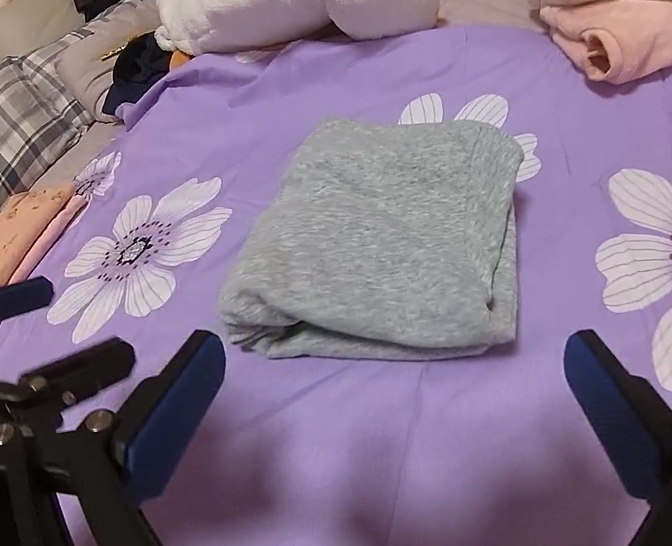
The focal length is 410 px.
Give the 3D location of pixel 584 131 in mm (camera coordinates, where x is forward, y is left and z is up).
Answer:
(335, -250, 140)

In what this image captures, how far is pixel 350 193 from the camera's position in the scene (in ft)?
0.990

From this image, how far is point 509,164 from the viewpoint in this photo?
0.261 meters

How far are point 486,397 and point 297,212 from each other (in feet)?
0.592

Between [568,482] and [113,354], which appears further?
[568,482]

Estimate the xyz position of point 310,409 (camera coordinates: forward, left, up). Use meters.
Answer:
(0.250, 0.018, -0.087)

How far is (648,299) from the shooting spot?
8.62 inches

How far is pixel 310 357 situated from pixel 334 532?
0.403 ft

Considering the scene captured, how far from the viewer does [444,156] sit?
0.292 metres

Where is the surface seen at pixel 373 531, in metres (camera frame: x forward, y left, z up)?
(0.192, -0.014, -0.144)

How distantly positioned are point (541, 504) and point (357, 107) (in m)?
0.453

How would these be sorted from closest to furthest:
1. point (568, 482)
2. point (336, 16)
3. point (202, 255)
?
point (568, 482) < point (202, 255) < point (336, 16)

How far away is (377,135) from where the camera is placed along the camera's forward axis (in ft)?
1.110

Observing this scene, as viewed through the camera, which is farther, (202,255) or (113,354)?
(202,255)

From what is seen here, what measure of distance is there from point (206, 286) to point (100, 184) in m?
0.397

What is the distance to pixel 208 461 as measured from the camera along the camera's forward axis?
24.8 cm

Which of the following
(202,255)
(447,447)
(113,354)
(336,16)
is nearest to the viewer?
(113,354)

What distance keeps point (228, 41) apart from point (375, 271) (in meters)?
0.488

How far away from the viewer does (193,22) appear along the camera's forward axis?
517mm

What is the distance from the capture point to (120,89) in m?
0.685

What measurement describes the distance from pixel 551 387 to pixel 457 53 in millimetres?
410

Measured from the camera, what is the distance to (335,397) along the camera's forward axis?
0.252 meters
